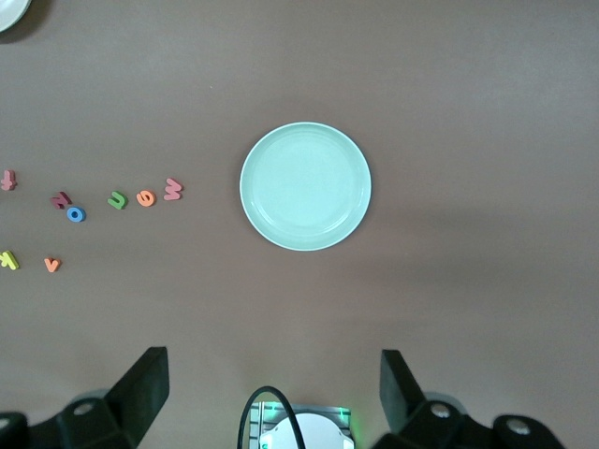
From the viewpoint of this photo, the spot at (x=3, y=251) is 0.617 m away.
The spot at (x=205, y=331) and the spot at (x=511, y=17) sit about 0.689 m from each other.
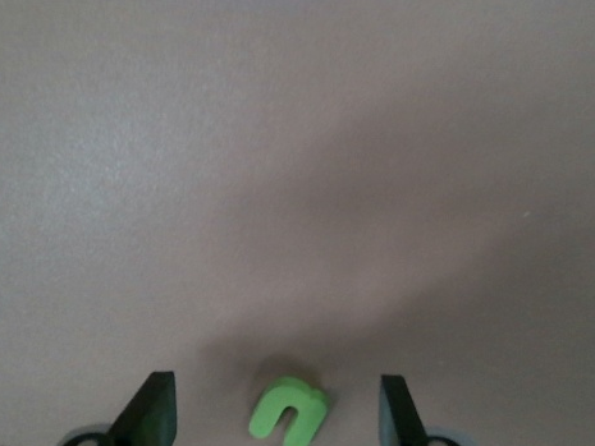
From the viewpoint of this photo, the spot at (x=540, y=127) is 0.173 m away.
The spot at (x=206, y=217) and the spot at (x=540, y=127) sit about 0.125 m from each other.
